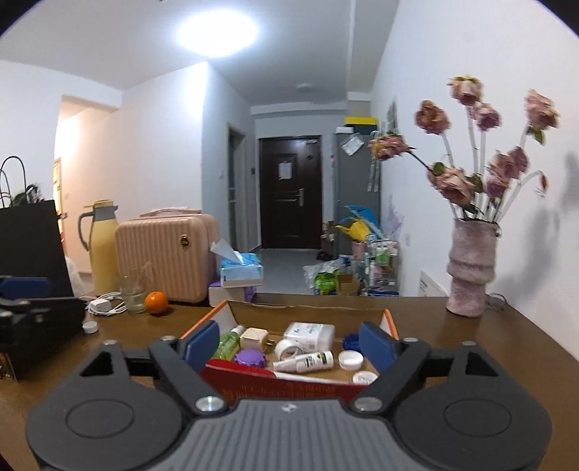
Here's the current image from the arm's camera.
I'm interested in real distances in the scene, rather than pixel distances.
From the point at (229,163) to the point at (435,132) it is 3.6m.
From where the picture was taken, the point at (140,98) is about 2.6m away.
The point at (358,185) appears at a camera distance of 2.9m.
The point at (224,86) is at a depth of 3.0m.
The depth of the point at (353,84) is 2.9m.
The image puts the point at (435,132) at a depth of 0.4m.
The point at (358,185) and the point at (140,98) sit about 3.0m from each other.
The camera is separated from the point at (185,191) by 2.7m.
